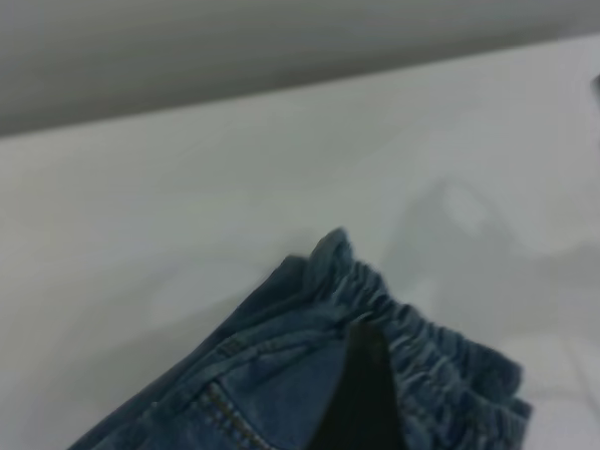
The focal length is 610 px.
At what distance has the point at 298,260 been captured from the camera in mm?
426

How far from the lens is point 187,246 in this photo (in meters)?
0.41

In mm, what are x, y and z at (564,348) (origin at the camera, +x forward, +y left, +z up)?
(443, -190, -89)

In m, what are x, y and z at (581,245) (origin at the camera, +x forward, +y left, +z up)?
(0.499, -0.228, -0.016)

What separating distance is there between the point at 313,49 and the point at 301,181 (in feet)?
0.63

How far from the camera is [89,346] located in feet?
1.19

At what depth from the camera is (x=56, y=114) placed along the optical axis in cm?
50.3

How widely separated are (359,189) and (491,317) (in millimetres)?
135

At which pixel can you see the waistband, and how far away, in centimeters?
(420, 346), 40.1 centimeters

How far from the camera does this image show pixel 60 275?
382mm

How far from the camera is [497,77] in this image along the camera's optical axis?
59.1cm

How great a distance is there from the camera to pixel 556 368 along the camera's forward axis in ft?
1.42

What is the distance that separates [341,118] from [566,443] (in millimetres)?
292

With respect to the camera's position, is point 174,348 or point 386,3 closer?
point 174,348

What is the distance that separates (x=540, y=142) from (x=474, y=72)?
0.09 m

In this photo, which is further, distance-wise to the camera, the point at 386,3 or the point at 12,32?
the point at 386,3

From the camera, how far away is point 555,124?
0.57 m

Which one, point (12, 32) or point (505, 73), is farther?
point (505, 73)
